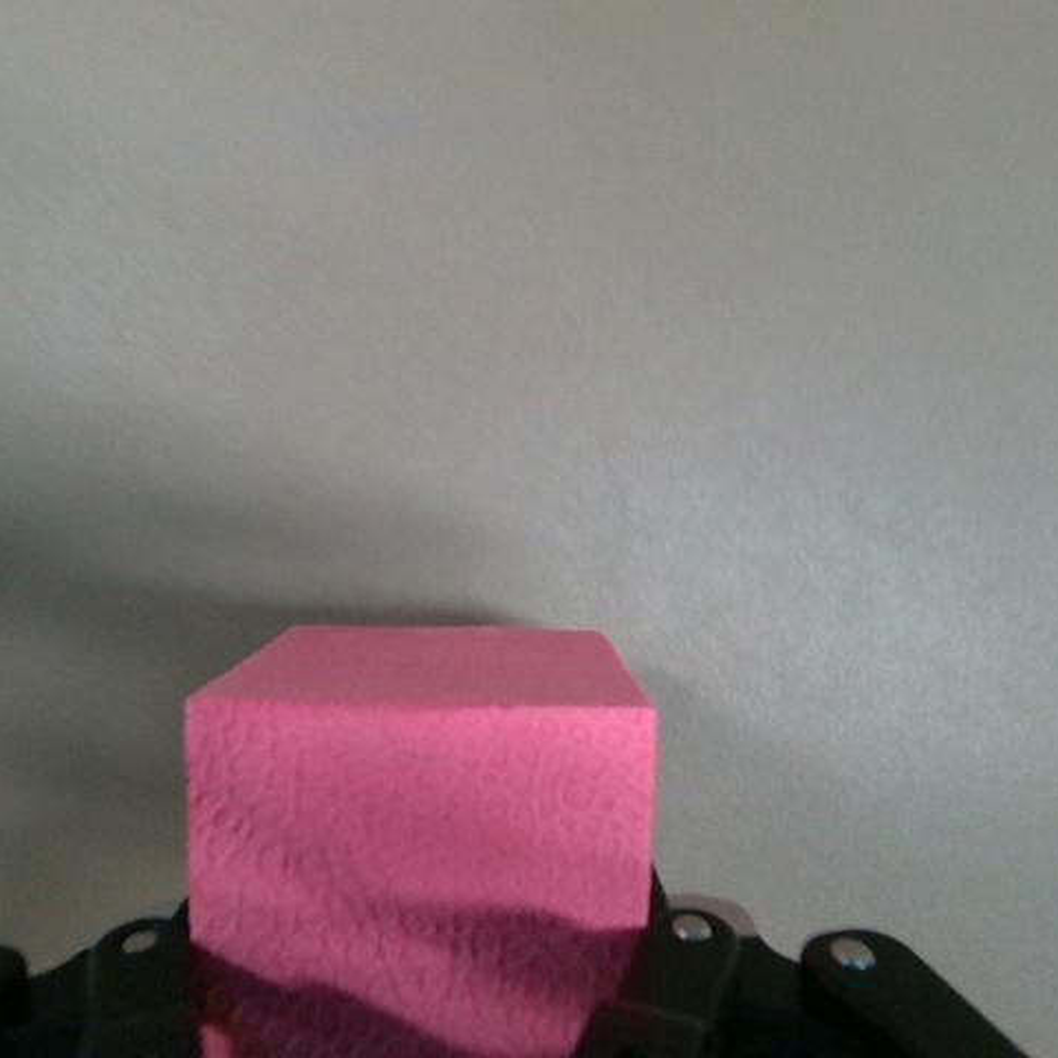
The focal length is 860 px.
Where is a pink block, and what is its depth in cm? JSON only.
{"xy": [424, 803], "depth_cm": 10.6}
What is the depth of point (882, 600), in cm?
20.2
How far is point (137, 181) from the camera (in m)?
0.20
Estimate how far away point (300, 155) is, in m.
0.20
